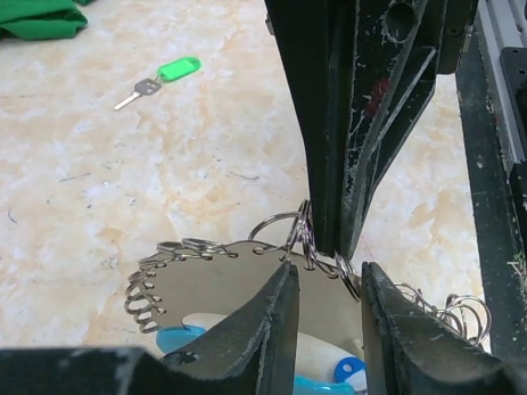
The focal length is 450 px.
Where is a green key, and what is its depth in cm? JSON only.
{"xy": [174, 71], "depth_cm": 46.3}
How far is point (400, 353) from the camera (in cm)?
7.7
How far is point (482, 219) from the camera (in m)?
0.369
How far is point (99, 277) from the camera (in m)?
0.311
